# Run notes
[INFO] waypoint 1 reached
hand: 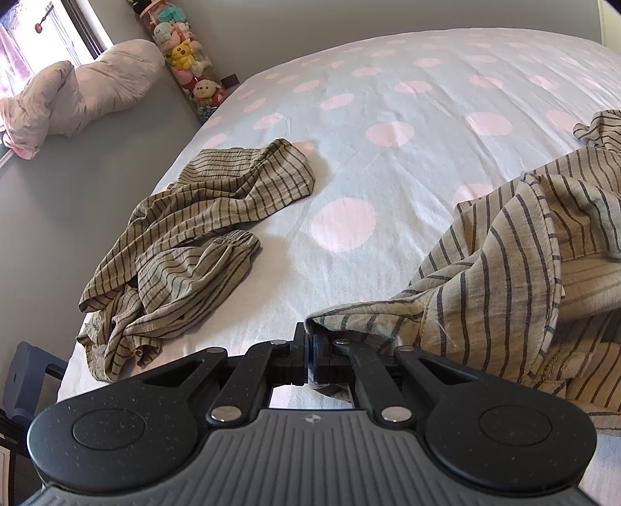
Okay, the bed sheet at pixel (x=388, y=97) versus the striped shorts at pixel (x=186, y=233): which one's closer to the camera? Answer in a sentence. Between the bed sheet at pixel (x=388, y=97) and the striped shorts at pixel (x=186, y=233), the one that comes first in depth is the striped shorts.
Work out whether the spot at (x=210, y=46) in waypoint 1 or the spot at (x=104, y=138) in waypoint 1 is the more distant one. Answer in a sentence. When the spot at (x=210, y=46) in waypoint 1 and the spot at (x=104, y=138) in waypoint 1 are compared by camera distance, the farther is the spot at (x=210, y=46) in waypoint 1.
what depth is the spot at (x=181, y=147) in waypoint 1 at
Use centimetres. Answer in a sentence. The depth at the spot at (x=181, y=147) in waypoint 1 is 166.2 cm.
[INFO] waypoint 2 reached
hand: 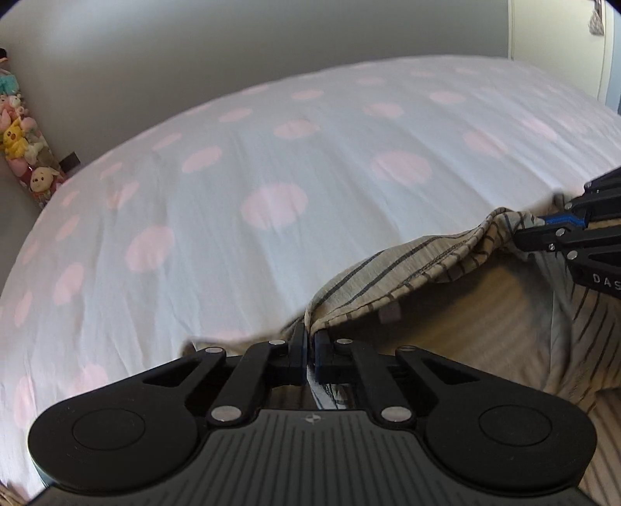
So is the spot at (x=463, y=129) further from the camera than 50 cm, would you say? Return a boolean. False
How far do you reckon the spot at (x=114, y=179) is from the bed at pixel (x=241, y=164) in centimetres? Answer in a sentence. The distance separating the spot at (x=114, y=179) and the bed at pixel (x=241, y=164) is roughly 30.6 cm.
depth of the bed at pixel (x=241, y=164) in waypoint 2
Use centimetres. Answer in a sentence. The depth of the bed at pixel (x=241, y=164) in waypoint 2 is 35.1 cm.
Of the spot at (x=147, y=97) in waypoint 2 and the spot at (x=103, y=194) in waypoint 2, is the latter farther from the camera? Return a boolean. False
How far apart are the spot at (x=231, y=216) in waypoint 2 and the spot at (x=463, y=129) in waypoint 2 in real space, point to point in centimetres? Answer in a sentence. The estimated distance from the spot at (x=463, y=129) in waypoint 2 to the spot at (x=231, y=216) in waypoint 2 is 32.2 cm.
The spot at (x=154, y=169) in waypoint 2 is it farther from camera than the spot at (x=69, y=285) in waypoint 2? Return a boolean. True
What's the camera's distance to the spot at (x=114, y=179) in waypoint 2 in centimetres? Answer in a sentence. The spot at (x=114, y=179) in waypoint 2 lies at roughly 44.5 cm from the camera.
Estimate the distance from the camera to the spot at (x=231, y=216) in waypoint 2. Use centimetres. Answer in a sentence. The spot at (x=231, y=216) in waypoint 2 has a depth from the camera of 28.4 cm.
